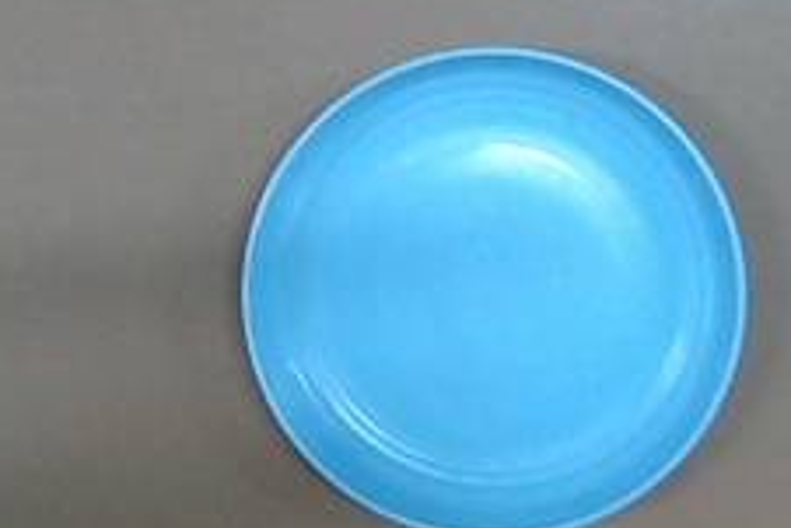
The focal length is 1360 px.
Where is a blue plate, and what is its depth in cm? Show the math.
Position in the image: (491, 253)
Opposite edges: (243, 295), (743, 295)
Size in the image = 743 - 243 = 500 px
Actual size ~ 19.7 cm
Distance from the camera = focal length * actual size / size in the image = 1360 * 19.7 / 500 = 53.6 cm
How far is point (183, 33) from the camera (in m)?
0.537
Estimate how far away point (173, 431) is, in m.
0.567
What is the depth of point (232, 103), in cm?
54.2
